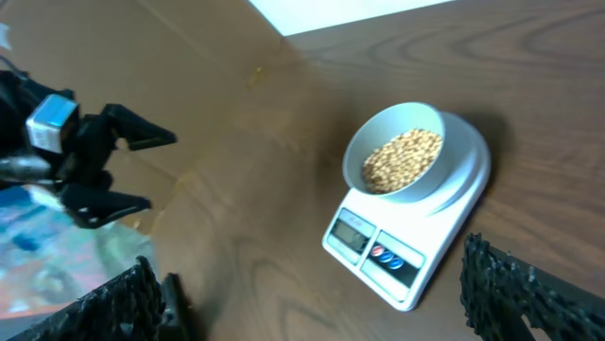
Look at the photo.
For alignment with the bowl @ (410,115), the direction of travel is right.
The bowl @ (410,115) lies ahead of the gripper tips, along the gripper axis, by 0.281 metres.
Right now, the white scale @ (388,238) is 0.283 metres from the gripper tips.
